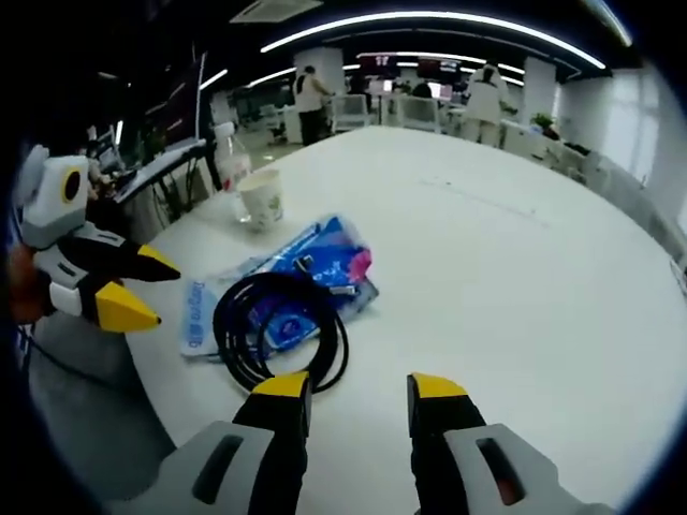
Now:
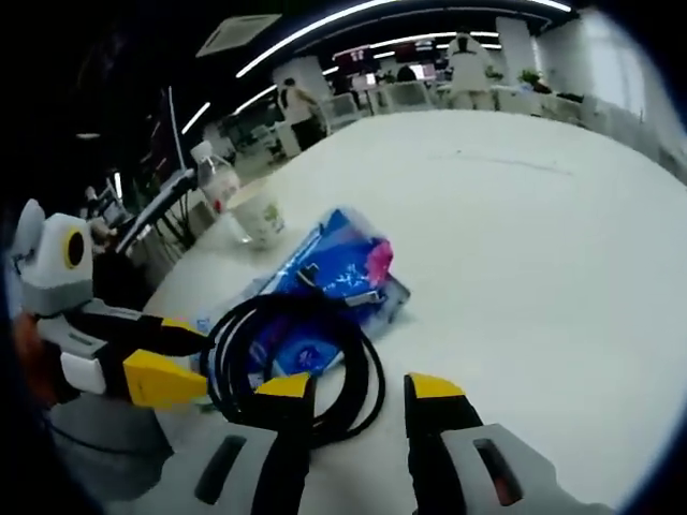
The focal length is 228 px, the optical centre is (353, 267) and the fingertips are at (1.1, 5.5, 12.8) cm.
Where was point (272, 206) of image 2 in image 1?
[277, 197]
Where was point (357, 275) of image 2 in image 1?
[341, 271]
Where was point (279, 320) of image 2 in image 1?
[277, 293]
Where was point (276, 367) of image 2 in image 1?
[266, 335]
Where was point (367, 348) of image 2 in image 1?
[339, 329]
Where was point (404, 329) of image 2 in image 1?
[369, 320]
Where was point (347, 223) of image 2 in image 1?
[341, 230]
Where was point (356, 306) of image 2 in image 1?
[336, 295]
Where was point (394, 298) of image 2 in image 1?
[365, 295]
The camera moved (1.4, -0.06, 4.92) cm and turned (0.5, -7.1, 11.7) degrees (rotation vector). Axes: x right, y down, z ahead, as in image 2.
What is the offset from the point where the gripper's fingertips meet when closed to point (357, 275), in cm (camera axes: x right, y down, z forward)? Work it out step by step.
In image 1: (341, 271)
Lens distortion: small
Without the rotation = (341, 271) rotated by (-0.5, 7.1, -11.7) degrees = (370, 272)
Parallax in x = 370 - 357 = 13 px
Pixels from centre = 370 - 353 = 17 px
Depth = (focal length × move right - pixels from centre × move ahead) / parallax = (228 × 1.4 - 17 × 4.92) / 13 = (319.2 - 83.64) / 13 = 235.56 / 13 = 18.1 cm
Right of the camera = (x - centre x) × depth / focal length = (357 - 353) × 18.1 / 228 = 0.3 cm
Down from the camera = (y - centre y) × depth / focal length = (275 - 267) × 18.1 / 228 = 0.6 cm
Offset = (right, down, depth) - fingertips = (0.3, 0.6, 18.1) - (1.1, 5.5, 12.8) = (-0.8, -4.9, 5.3) cm
Between the fingers? no
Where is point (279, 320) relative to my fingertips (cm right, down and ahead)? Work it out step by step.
In image 1: (277, 293)
Lens distortion: small
Without the rotation = (277, 293) rotated by (-0.5, 7.1, -11.7) degrees = (314, 306)
Parallax in x = 314 - 279 = 35 px
Pixels from centre = 314 - 353 = -39 px
Depth = (focal length × move right - pixels from centre × move ahead) / parallax = (228 × 1.4 - (-39) × 4.92) / 35 = (319.2 - (-191.88)) / 35 = 511.08 / 35 = 14.6 cm
Right of the camera ≈ -5.0 cm
Down from the camera ≈ 3.6 cm
Offset = (right, down, depth) - fingertips = (-5.0, 3.6, 14.6) - (1.1, 5.5, 12.8) = (-6.1, -1.9, 1.8) cm
Between the fingers? no
